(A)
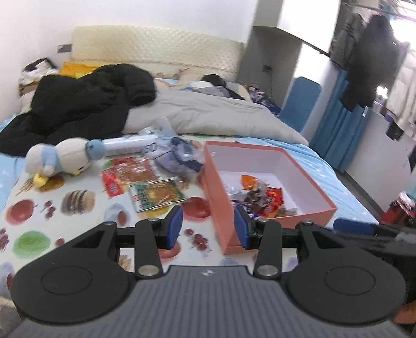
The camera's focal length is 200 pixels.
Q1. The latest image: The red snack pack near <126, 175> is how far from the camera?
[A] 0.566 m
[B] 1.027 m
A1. A

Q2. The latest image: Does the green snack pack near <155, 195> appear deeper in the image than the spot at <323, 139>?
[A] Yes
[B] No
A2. B

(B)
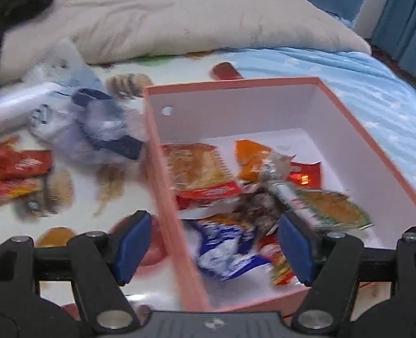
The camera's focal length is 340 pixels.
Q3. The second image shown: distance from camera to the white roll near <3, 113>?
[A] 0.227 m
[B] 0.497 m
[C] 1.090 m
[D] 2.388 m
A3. B

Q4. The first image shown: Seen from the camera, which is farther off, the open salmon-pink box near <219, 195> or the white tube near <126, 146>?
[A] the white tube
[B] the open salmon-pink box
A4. A

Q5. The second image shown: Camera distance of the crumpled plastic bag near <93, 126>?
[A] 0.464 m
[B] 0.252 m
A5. A

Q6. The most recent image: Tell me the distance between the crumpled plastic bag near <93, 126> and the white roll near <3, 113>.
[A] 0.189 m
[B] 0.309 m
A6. A

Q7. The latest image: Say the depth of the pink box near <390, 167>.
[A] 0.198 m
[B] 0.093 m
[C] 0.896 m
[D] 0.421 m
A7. D

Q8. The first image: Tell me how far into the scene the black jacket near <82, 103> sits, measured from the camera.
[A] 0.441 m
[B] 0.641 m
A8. B

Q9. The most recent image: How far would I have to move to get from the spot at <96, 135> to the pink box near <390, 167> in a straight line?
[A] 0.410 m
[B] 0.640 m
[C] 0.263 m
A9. A

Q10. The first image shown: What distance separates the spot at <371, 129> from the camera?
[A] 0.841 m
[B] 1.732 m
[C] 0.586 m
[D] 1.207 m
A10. B

